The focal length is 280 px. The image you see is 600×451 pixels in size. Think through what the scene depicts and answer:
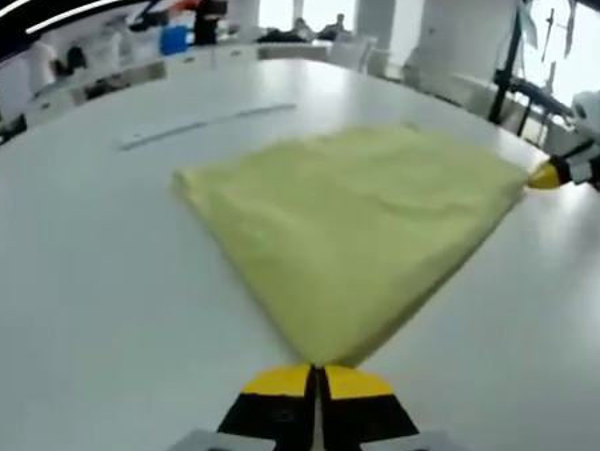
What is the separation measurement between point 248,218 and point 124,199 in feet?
0.429

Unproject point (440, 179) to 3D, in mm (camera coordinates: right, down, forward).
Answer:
(146, -51, 269)

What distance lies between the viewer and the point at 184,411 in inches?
3.95

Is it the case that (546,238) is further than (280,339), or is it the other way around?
(546,238)

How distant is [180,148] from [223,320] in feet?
0.793

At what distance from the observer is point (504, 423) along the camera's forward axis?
8.9 cm

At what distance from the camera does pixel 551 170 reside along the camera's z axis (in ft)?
0.813

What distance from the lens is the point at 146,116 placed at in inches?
16.62

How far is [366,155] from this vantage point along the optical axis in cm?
29.5

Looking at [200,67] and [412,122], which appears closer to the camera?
[412,122]

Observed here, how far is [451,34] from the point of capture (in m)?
3.231

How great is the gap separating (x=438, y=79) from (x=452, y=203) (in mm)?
4759

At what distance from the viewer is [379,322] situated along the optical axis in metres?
0.141

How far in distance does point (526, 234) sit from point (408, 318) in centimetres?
18.1

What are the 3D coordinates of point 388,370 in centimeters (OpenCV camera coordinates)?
(4.3, 7.0, 12.1)

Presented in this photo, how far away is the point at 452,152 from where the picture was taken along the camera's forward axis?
0.330 meters

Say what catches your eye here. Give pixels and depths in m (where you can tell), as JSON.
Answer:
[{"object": "white table", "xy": [51, 292]}, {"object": "pale yellow garment", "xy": [351, 226], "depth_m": 0.195}]

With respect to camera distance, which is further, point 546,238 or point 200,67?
point 200,67
